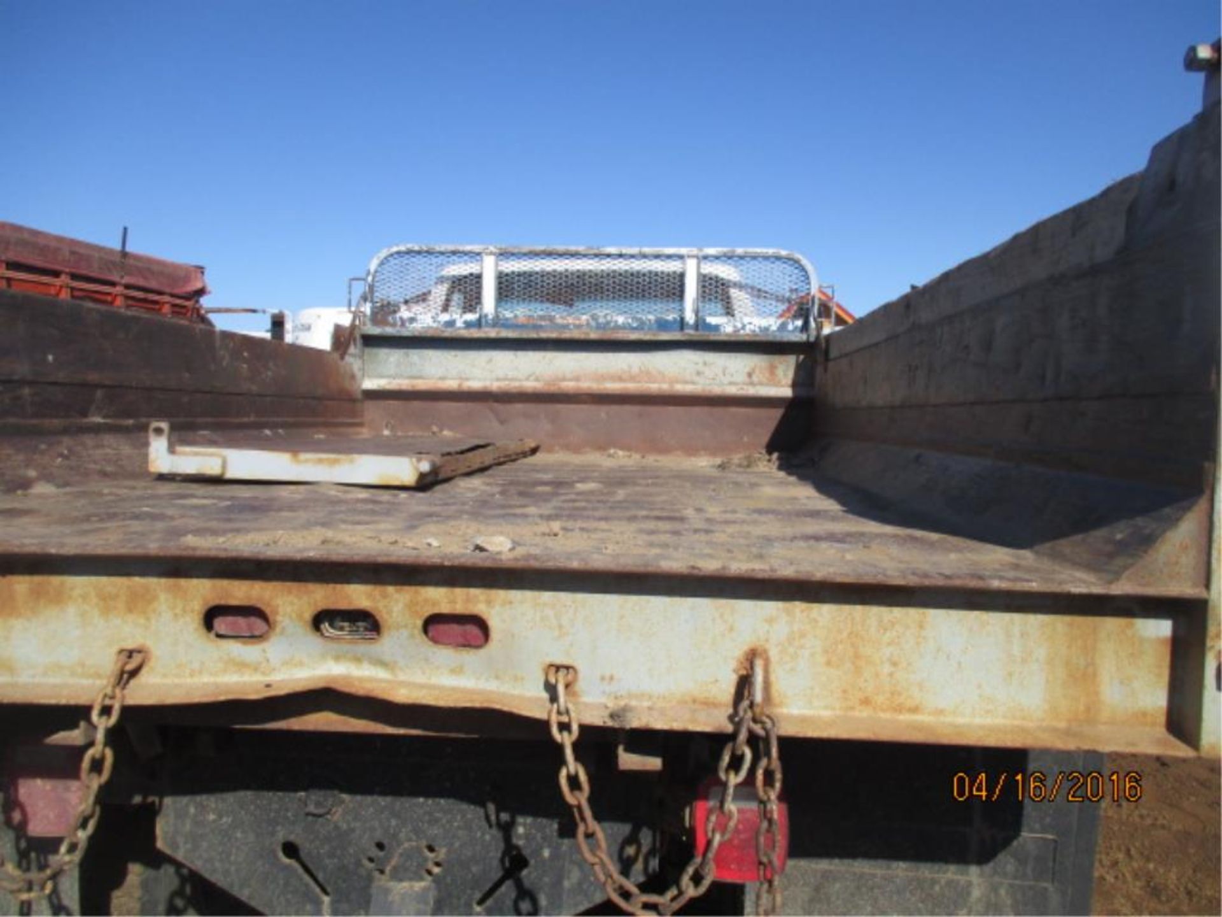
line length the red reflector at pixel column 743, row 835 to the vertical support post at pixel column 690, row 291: 3.0 m
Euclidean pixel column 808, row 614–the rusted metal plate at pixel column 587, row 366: 2.7 m
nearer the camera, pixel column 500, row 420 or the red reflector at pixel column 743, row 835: the red reflector at pixel column 743, row 835
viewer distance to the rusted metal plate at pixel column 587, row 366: 4.2 m
